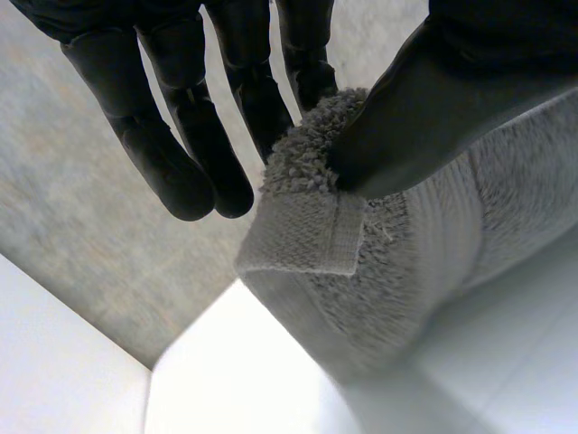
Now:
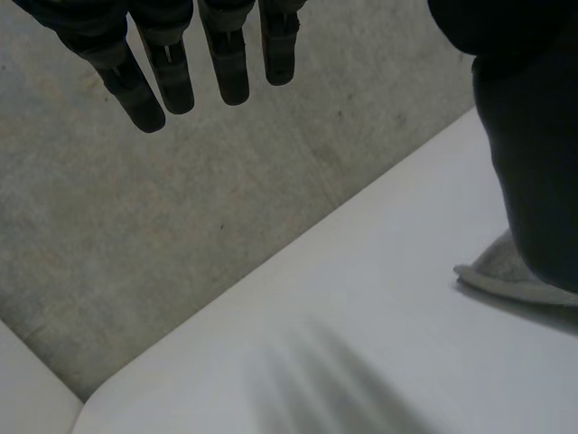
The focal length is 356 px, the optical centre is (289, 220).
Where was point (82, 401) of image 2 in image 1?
[149, 369]
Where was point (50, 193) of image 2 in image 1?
[90, 193]
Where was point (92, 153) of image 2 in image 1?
[121, 152]
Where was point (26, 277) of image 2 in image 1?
[84, 269]
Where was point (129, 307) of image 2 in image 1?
[175, 285]
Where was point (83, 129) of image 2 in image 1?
[110, 132]
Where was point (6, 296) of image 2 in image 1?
[70, 288]
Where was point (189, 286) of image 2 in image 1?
[224, 259]
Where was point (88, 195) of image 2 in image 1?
[124, 190]
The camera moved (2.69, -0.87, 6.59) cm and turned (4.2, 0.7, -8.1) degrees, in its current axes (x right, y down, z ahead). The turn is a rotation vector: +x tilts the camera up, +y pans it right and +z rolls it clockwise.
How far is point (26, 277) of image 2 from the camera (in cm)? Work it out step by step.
In image 1: (84, 269)
Lens distortion: small
Corrected for the turn = (84, 269) rotated by (-4.2, -0.7, 8.1) degrees = (69, 266)
Disparity in x = 69 - 26 = 43 px
Pixels from centre = 69 - 289 = -220 px
Depth = (focal length * move right - pixels from centre * move ahead) / disparity = (356 * 2.69 - (-220) * 6.59) / 43 = (957.64 - (-1449.8)) / 43 = 2407.44 / 43 = 56.0 cm
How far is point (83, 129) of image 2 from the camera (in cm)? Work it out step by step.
In image 1: (110, 132)
Lens distortion: small
Corrected for the turn = (110, 132) rotated by (-4.2, -0.7, 8.1) degrees = (120, 135)
Disparity in x = 120 - 83 = 37 px
Pixels from centre = 120 - 289 = -169 px
Depth = (focal length * move right - pixels from centre * move ahead) / disparity = (356 * 2.69 - (-169) * 6.59) / 37 = (957.64 - (-1113.71)) / 37 = 2071.35 / 37 = 56.0 cm
